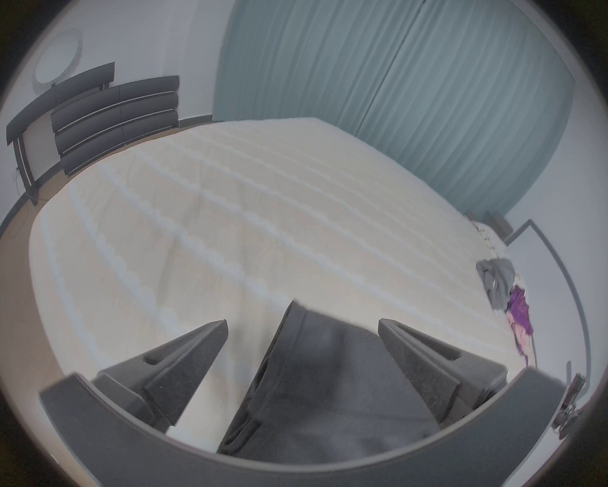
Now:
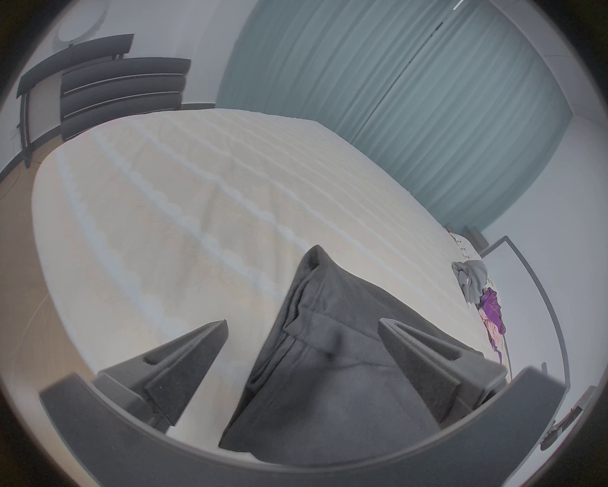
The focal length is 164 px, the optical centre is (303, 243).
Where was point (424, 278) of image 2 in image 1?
[443, 298]
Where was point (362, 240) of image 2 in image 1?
[364, 271]
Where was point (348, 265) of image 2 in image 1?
[341, 315]
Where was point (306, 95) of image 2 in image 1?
[302, 91]
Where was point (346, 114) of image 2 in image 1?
[347, 105]
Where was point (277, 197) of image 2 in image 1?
[251, 237]
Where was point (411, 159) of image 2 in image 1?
[422, 144]
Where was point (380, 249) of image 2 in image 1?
[388, 276]
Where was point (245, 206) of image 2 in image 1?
[209, 261]
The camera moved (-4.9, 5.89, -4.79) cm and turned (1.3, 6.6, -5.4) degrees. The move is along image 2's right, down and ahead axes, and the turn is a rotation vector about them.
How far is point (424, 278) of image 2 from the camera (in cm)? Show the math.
Match in image 1: (443, 298)
Lens distortion: too large to triangulate
Depth by eye ≈ 33.6 cm
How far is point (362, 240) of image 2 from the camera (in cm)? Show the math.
Match in image 1: (364, 271)
Lens distortion: small
Corrected for the turn = (364, 271) rotated by (-1.3, -6.6, 5.4) degrees = (341, 278)
Parallax in y = 278 - 240 = 38 px
Pixels from centre = 278 - 243 = 35 px
Depth = (focal length × move down - pixels from centre × move ahead) / parallax = (164 × 5.89 - 35 × (-4.79)) / 38 = (965.96 - (-167.65)) / 38 = 1133.61 / 38 = 29.8 cm
